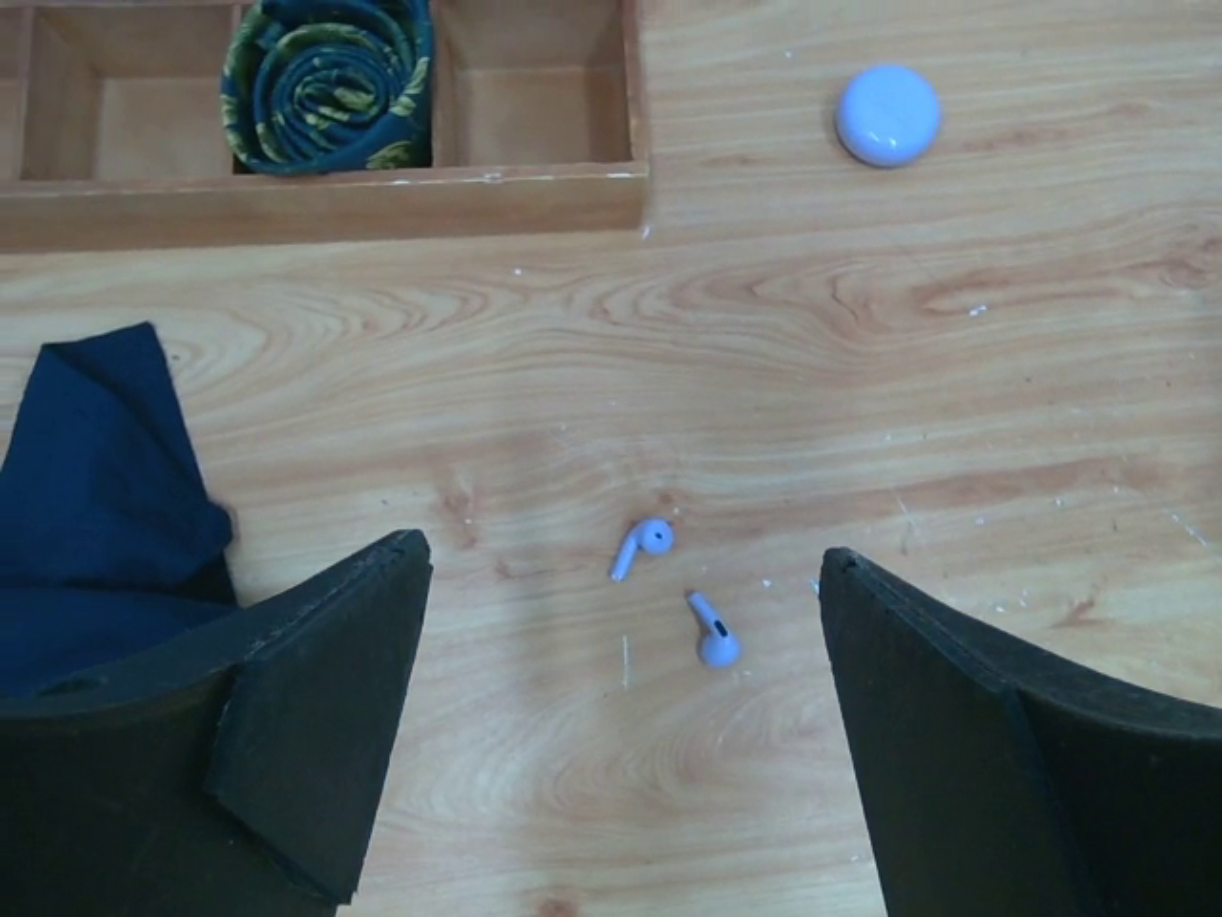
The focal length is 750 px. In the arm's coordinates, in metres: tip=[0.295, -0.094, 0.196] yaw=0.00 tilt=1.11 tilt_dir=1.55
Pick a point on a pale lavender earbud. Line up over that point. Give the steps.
Pale lavender earbud: pixel (652, 535)
Going straight down, the gripper lands at: (605, 606)
Error right in the picture ≈ 0.020 m
Error up in the picture ≈ 0.029 m
Picture right, in the arm's axes = (cos(yaw), sin(yaw)) = (cos(0.00), sin(0.00)) = (1.000, 0.000)
Picture up, in the arm's axes = (-sin(yaw), cos(yaw)) = (0.000, 1.000)
Move = error right × picture right + error up × picture up = 0.020 × (1.000, 0.000) + 0.029 × (0.000, 1.000) = (0.020, 0.029) m
New position = tip + move = (0.295, -0.094) + (0.020, 0.029) = (0.315, -0.065) m
Length of the move = √(0.020² + 0.029²) = 0.035 m
Lined up before the move (within 0.02 m)? 0.035 ≥ 0.02, so no
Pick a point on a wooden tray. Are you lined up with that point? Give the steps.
Wooden tray: pixel (117, 161)
Going straight down, the gripper lands at: (605, 606)
Error right in the picture ≈ -0.237 m
Error up in the picture ≈ 0.199 m
Picture right, in the arm's axes = (cos(yaw), sin(yaw)) = (cos(0.00), sin(0.00)) = (1.000, 0.000)
Picture up, in the arm's axes = (-sin(yaw), cos(yaw)) = (0.000, 1.000)
Move = error right × picture right + error up × picture up = -0.237 × (1.000, 0.000) + 0.199 × (0.000, 1.000) = (-0.237, 0.199) m
New position = tip + move = (0.295, -0.094) + (-0.237, 0.199) = (0.058, 0.105) m
Length of the move = √((-0.237)² + 0.199²) = 0.309 m
Lined up (within 0.02 m)? 0.309 ≥ 0.02, so no
